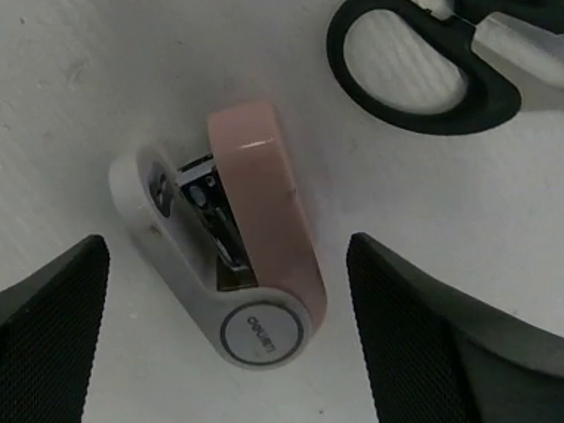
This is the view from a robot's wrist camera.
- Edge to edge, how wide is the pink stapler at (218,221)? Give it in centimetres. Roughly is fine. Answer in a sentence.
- The estimated width of the pink stapler at (218,221) is 4 centimetres.
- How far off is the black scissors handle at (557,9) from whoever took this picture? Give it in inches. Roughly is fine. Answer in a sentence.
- From the viewpoint of this photo, the black scissors handle at (557,9) is 5 inches away.
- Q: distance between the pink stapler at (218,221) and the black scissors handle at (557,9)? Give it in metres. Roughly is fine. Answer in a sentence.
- Taking depth into account, the pink stapler at (218,221) and the black scissors handle at (557,9) are 0.09 metres apart.
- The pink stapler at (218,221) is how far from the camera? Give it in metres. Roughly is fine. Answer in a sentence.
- From the viewpoint of this photo, the pink stapler at (218,221) is 0.14 metres away.
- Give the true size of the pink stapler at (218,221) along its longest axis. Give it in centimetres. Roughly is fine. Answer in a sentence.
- Physically, the pink stapler at (218,221) is about 6 centimetres in length.
